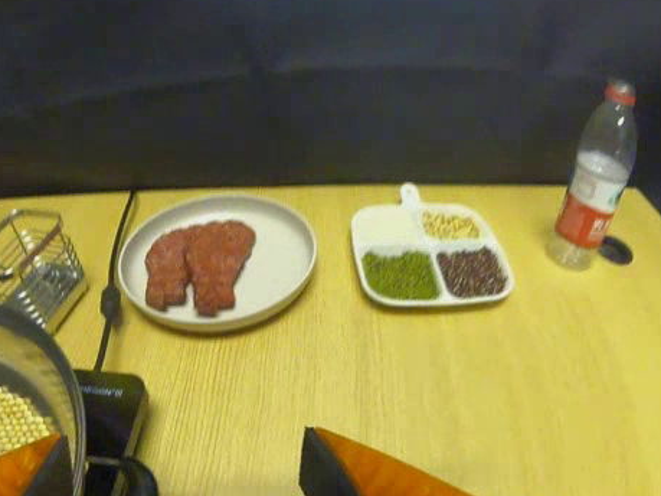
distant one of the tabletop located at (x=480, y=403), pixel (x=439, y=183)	pixel (x=439, y=183)
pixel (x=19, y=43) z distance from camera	0.41m
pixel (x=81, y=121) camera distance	0.51m
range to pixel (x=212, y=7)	0.44m
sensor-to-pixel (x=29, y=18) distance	0.40m
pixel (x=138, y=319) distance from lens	0.41m
